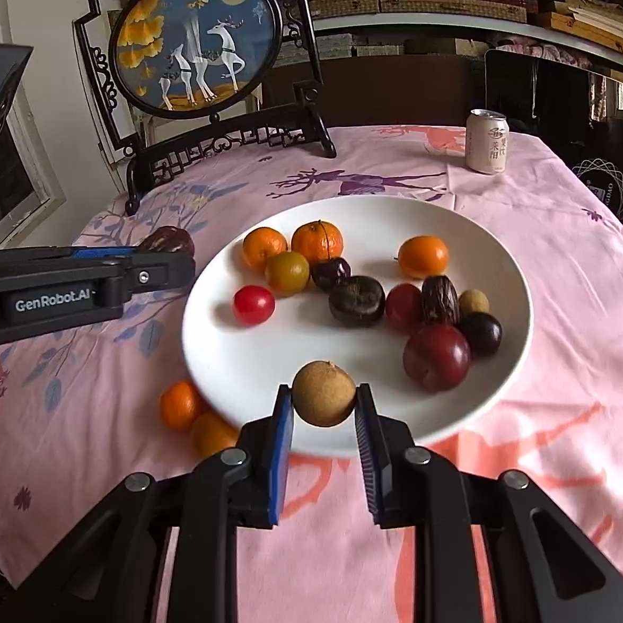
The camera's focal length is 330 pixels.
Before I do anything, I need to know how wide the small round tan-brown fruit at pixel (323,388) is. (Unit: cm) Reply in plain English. 2.3 cm or so.
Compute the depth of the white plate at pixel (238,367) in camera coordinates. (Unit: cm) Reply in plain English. About 22.2 cm.
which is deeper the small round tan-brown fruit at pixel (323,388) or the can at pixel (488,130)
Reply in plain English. The can is deeper.
